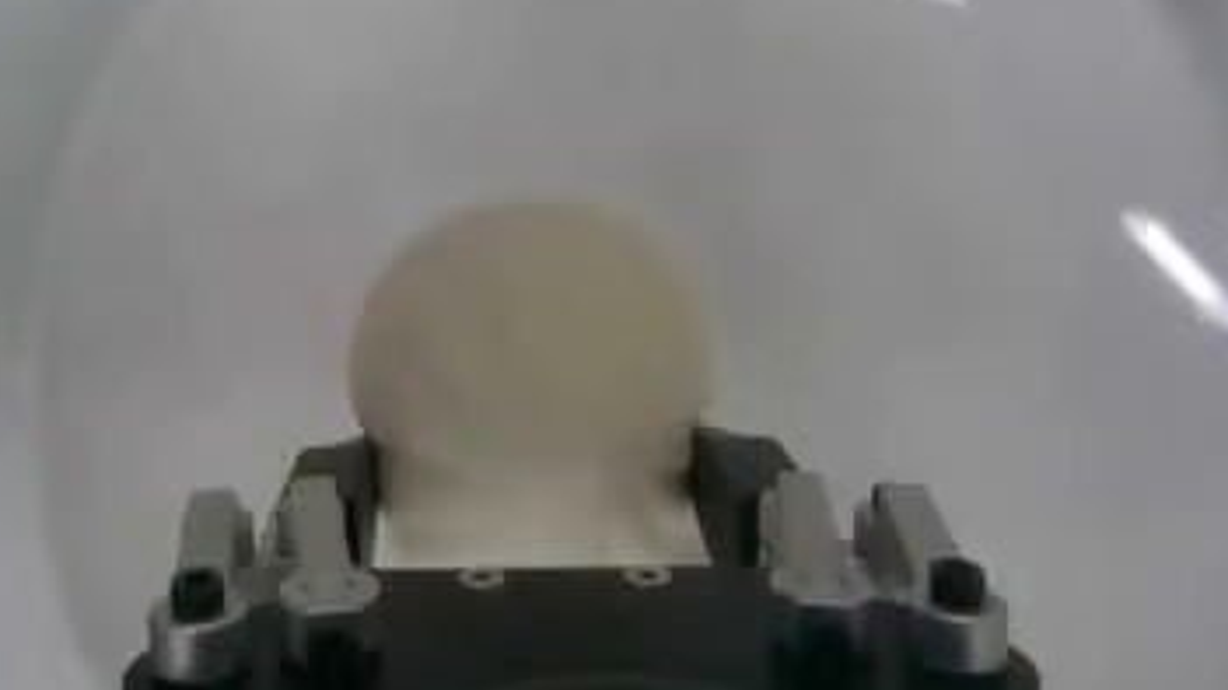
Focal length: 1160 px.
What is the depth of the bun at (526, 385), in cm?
23.4
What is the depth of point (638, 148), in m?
0.296
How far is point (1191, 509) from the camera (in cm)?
31.4
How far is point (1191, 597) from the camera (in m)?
0.317
